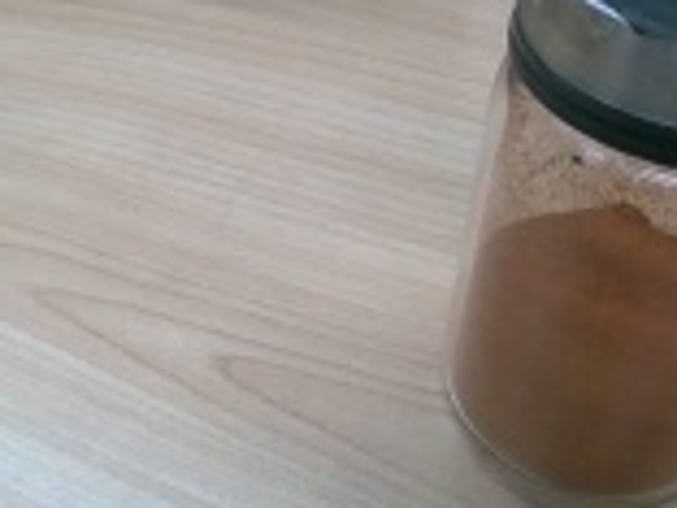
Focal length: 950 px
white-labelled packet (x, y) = No white-labelled packet visible
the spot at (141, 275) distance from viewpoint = 260 millimetres
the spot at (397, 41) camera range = 349 millimetres
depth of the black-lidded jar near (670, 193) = 159 millimetres
